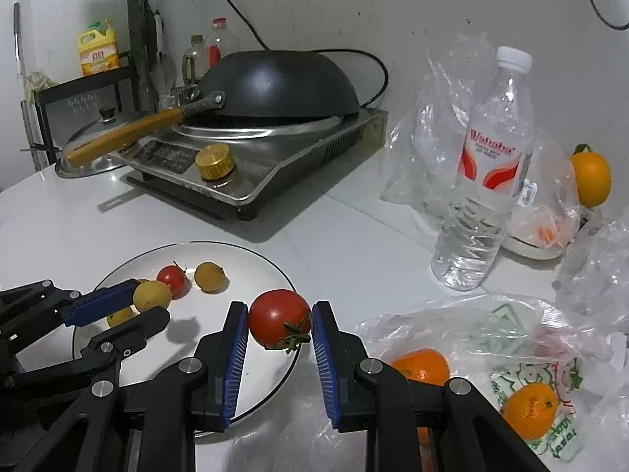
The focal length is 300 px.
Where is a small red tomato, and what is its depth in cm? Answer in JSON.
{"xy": [279, 315], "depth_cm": 11.5}
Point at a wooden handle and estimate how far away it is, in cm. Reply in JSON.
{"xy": [119, 139], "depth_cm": 34.1}
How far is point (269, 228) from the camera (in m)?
0.34
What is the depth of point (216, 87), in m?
0.42
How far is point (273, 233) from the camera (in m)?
0.34
